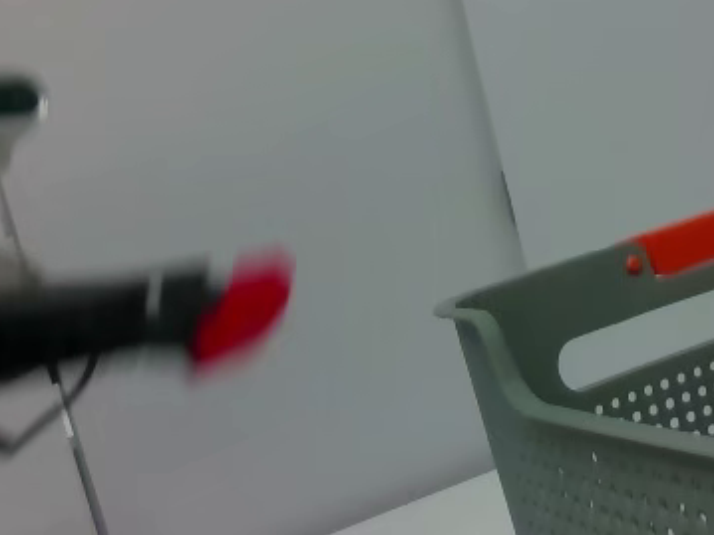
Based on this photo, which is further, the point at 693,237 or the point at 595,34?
the point at 595,34

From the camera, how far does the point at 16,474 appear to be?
870 mm

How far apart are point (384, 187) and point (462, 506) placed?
0.250 m

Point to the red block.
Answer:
[241, 313]

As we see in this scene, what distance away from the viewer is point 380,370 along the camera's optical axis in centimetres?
94.1

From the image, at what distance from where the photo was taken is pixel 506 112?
0.941m

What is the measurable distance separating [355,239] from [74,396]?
0.236m

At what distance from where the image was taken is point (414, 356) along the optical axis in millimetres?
948

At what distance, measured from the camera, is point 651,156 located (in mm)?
822

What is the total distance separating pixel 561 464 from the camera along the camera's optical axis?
460 mm

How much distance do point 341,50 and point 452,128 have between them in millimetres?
107

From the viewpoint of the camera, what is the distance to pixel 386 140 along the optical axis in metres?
0.935

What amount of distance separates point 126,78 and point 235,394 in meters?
0.245

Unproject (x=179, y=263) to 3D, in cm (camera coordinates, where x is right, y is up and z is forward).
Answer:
(-12.9, 0.3, 89.4)

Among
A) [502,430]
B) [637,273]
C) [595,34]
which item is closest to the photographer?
[502,430]

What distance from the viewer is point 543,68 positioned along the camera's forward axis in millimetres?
891

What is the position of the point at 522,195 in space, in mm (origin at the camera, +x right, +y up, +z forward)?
(132, 57, 952)

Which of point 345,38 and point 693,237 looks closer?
point 693,237
